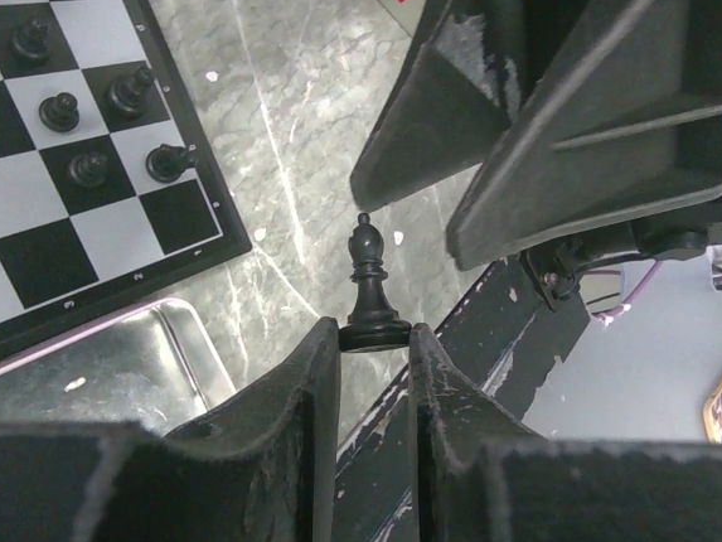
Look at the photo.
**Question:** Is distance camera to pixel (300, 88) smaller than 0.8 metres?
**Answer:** yep

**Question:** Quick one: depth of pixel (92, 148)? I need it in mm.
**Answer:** approximately 262 millimetres

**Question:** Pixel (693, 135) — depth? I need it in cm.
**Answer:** approximately 13.9 centimetres

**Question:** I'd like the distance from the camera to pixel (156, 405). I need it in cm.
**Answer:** approximately 28.1 centimetres

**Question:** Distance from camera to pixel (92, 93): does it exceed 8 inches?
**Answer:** yep

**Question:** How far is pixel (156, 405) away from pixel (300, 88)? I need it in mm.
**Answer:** approximately 209 millimetres

